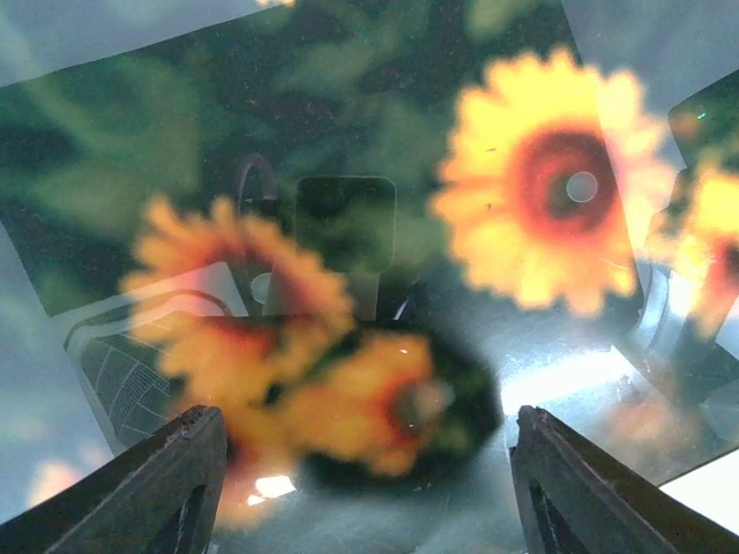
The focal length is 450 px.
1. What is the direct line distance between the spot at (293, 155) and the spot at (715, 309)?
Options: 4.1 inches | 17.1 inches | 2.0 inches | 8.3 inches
4.1 inches
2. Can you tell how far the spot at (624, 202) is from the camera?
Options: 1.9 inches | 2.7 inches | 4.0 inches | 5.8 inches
4.0 inches
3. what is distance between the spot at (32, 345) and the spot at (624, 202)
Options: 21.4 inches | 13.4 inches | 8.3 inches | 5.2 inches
5.2 inches
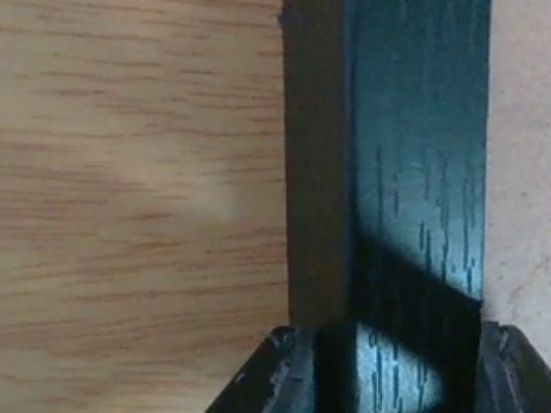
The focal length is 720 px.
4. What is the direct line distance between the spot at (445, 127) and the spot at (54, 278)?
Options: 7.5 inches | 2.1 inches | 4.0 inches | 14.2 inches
2.1 inches
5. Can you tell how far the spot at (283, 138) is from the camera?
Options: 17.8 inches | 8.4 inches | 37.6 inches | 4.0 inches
4.0 inches
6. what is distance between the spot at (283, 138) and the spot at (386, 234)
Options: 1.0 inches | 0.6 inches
1.0 inches
